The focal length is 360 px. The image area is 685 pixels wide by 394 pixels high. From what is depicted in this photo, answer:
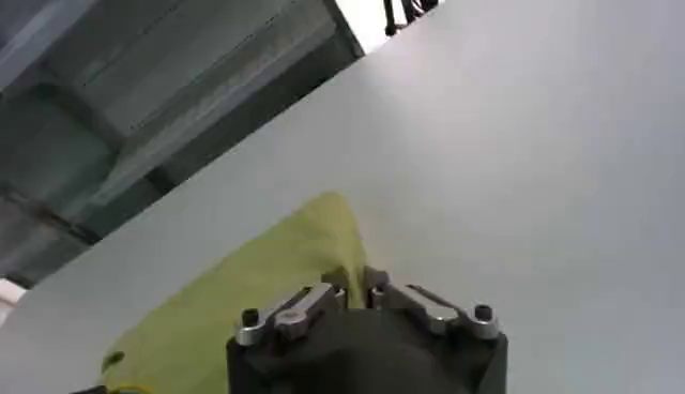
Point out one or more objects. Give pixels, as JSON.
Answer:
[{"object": "green fabric", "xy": [247, 300]}]

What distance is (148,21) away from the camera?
1.123 m

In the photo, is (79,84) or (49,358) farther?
(79,84)

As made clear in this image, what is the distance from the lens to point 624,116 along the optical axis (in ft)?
0.721

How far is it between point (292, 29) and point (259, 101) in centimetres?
36.8

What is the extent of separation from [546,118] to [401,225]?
12.8cm

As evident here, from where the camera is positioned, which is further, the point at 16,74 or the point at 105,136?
the point at 105,136

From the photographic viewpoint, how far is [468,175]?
0.258 meters

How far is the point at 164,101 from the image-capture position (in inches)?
50.63

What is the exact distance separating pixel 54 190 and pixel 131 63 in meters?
0.479

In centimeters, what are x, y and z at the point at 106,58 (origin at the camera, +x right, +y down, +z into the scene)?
(-80.3, -48.5, 117.1)

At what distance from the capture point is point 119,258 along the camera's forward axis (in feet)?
1.692

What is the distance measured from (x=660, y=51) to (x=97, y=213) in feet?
4.364

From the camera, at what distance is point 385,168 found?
1.022 feet

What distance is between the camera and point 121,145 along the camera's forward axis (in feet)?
4.328

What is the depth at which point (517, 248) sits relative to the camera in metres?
0.204

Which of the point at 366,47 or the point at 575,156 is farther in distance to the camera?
the point at 366,47

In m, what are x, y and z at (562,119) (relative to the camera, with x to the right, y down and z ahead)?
(0.149, -0.058, 0.244)
